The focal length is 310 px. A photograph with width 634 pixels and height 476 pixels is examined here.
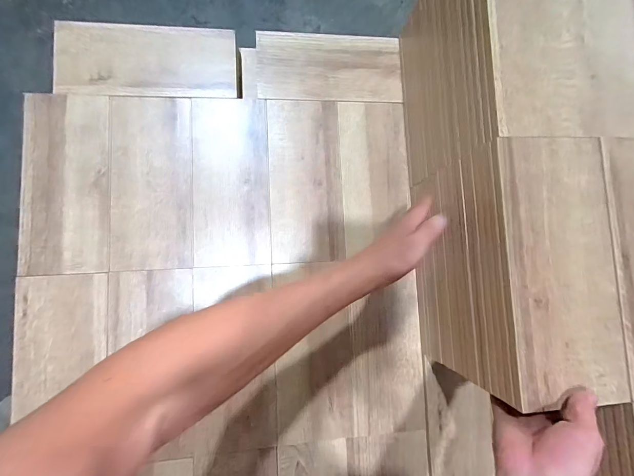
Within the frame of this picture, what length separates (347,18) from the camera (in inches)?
42.43

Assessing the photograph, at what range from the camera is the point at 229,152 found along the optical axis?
0.56 m

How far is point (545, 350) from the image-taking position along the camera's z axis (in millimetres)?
338

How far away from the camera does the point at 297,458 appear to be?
52.7cm

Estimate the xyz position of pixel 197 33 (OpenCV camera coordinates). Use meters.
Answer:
(-0.214, -0.367, 0.563)

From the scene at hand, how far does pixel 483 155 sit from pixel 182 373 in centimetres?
38.9

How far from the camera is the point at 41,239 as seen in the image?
50.0cm

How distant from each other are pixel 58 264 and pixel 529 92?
70.5 centimetres

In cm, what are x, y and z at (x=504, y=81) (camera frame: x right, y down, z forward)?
(21.5, -17.9, 36.2)

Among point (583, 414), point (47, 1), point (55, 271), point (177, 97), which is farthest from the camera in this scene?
point (47, 1)

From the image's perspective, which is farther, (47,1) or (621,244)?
(47,1)

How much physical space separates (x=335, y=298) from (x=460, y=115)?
0.31m

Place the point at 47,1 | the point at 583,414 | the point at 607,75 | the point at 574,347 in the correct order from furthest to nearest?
the point at 47,1, the point at 607,75, the point at 574,347, the point at 583,414

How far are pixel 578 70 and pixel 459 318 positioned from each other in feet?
1.11

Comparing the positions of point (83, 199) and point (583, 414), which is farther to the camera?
point (83, 199)

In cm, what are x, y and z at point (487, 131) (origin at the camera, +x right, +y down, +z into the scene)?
(20.2, -12.6, 37.3)

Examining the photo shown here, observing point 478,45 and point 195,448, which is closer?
point 478,45

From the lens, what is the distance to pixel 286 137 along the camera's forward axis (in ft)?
1.89

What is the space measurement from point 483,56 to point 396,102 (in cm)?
23.3

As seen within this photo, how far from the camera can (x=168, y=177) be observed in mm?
541

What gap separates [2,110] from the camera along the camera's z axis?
0.90 m

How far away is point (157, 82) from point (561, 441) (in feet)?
2.41

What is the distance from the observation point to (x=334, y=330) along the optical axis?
55.0cm
